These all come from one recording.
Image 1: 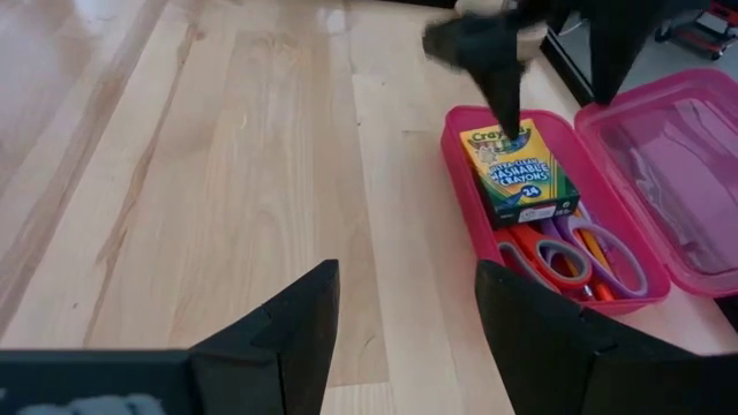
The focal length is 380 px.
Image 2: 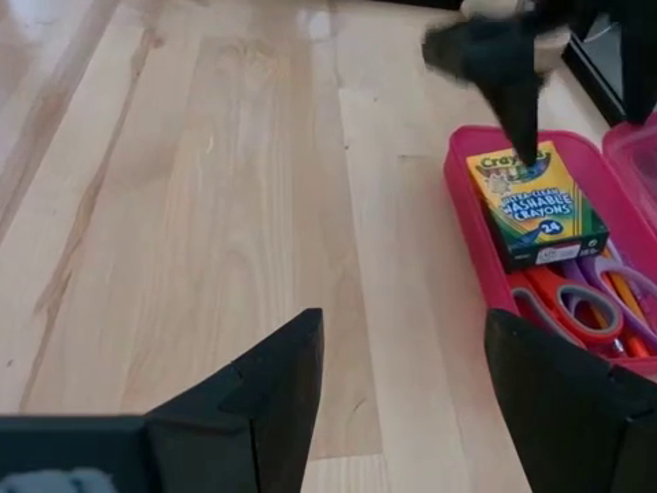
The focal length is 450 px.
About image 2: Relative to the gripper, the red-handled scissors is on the right.
